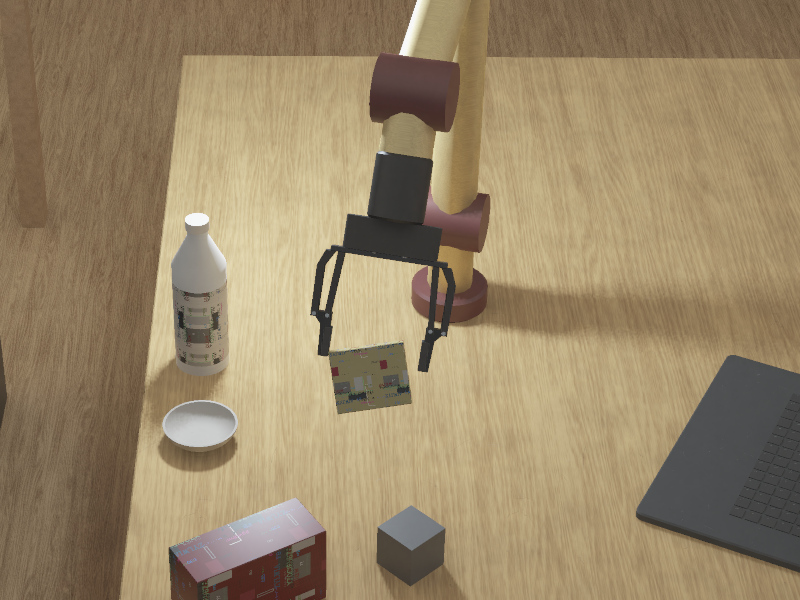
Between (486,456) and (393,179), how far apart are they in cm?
42.6

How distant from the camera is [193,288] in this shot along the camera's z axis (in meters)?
2.430

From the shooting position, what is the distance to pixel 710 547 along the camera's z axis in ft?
7.427

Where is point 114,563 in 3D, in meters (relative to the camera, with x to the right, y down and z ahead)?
(-0.481, 0.443, 3.271)

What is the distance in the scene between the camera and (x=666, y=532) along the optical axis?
2283mm

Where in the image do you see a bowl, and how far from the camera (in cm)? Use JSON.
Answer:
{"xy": [200, 425], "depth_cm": 241.8}

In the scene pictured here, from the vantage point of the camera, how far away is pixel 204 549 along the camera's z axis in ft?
6.860

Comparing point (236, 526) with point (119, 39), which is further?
point (119, 39)

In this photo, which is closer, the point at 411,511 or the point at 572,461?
the point at 411,511

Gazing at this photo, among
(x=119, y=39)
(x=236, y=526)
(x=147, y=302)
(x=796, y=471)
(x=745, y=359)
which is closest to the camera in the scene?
(x=236, y=526)

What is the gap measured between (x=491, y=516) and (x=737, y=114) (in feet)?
3.517

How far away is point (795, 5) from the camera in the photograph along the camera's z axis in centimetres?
507.6

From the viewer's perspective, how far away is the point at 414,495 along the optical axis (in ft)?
7.631

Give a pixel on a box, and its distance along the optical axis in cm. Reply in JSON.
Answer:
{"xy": [370, 377], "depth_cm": 217.5}

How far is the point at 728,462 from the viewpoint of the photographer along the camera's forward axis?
2.373 meters

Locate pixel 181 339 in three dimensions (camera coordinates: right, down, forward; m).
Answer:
(-0.279, 0.051, 2.486)

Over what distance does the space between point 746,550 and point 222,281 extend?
2.381 ft

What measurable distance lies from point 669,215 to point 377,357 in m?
0.824

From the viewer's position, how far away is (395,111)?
213.7 centimetres
